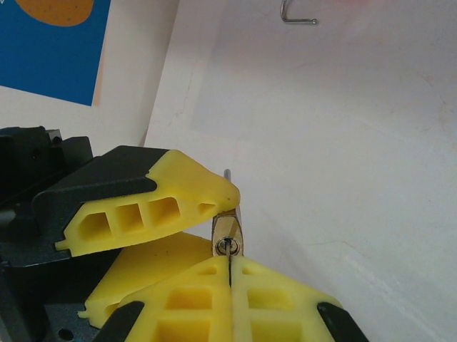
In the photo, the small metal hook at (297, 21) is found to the right of the gripper.
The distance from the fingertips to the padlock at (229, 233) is 2 cm.
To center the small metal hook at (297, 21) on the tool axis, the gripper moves 6 cm to the right and 8 cm up.
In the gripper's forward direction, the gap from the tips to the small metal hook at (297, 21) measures 22 cm.
